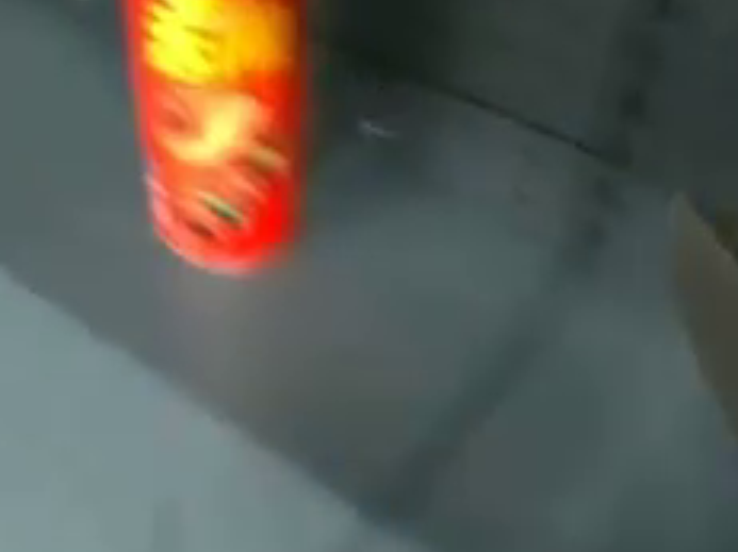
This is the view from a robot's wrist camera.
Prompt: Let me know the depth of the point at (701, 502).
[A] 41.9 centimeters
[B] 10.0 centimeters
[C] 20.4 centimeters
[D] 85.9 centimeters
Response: [A] 41.9 centimeters

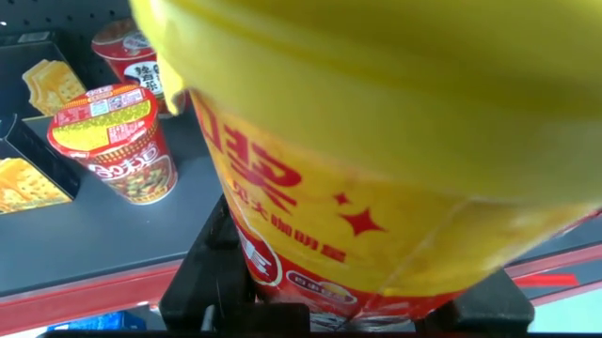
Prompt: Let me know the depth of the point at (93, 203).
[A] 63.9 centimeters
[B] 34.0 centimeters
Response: [B] 34.0 centimeters

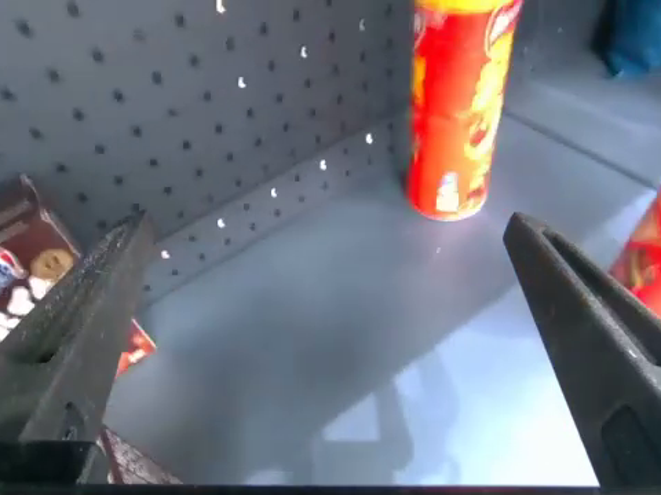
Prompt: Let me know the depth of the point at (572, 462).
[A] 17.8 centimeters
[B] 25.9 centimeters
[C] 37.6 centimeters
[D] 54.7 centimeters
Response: [B] 25.9 centimeters

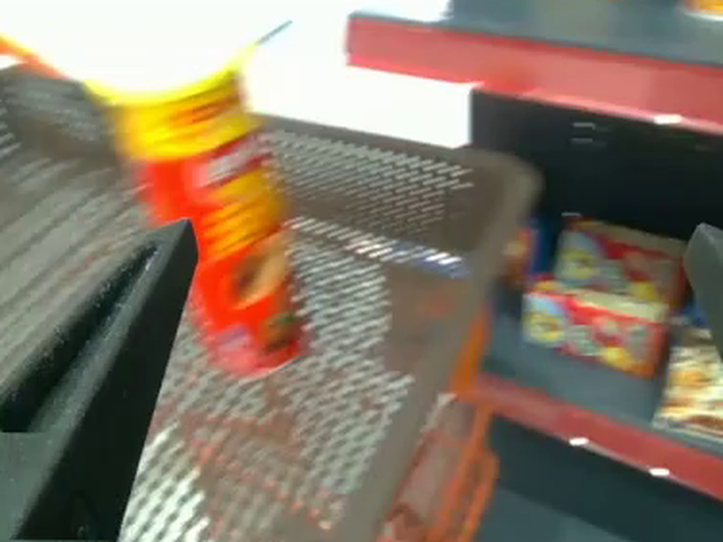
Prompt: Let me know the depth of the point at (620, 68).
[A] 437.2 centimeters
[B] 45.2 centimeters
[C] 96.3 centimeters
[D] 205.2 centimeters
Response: [B] 45.2 centimeters

